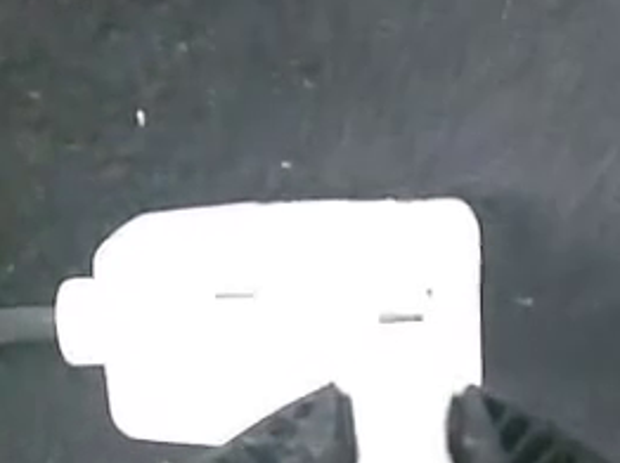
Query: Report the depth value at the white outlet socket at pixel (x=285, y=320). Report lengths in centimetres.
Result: 13.7cm.
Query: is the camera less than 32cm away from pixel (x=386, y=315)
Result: Yes.
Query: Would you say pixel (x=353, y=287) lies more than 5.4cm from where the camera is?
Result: Yes.
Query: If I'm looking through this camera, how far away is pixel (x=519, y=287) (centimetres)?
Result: 13.7cm.
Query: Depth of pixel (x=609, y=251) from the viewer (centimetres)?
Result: 13.3cm.
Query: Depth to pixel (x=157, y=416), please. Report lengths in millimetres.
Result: 146mm.
